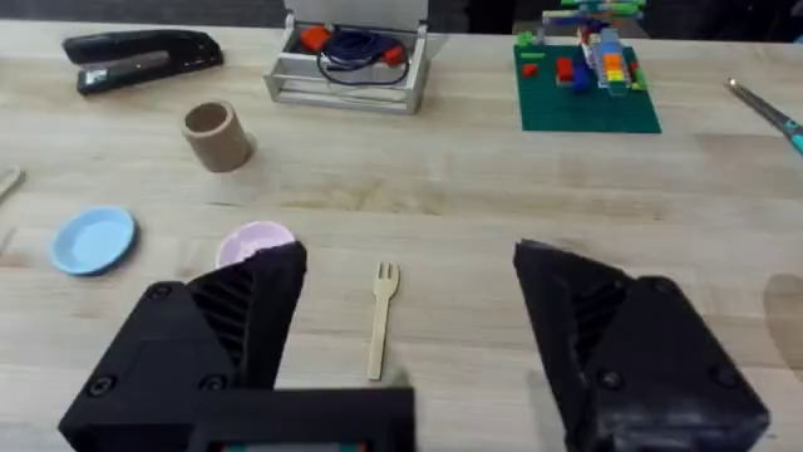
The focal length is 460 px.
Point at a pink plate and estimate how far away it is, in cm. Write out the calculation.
Pixel: (257, 236)
Edges: (217, 252), (284, 227)
Size in pixels = sqrt((284 - 217)**2 + (252 - 227)**2) = 72 px
Actual size ~ 6.8 cm
Distance = focal length * actual size / size in pixels = 460 * 6.8 / 72 = 43.4 cm
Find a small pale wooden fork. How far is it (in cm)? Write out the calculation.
Pixel: (385, 280)
Edges: (372, 380), (389, 263)
Size in pixels = sqrt((389 - 372)**2 + (380 - 263)**2) = 118 px
Actual size ~ 11.1 cm
Distance = focal length * actual size / size in pixels = 460 * 11.1 / 118 = 43.3 cm
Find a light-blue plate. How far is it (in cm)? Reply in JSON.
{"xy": [93, 240], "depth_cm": 46.7}
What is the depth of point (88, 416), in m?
0.100
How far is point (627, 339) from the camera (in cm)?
11.9
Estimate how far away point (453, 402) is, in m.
0.380
